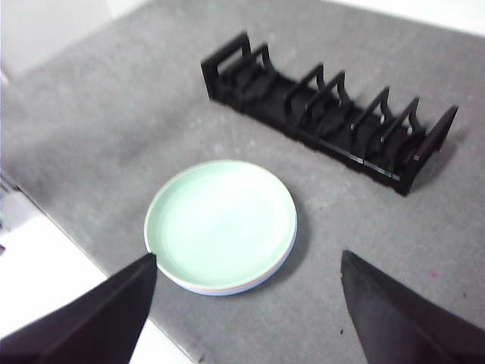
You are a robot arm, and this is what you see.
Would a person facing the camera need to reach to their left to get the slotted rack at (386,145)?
yes

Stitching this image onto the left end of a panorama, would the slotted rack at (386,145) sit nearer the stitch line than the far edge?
yes

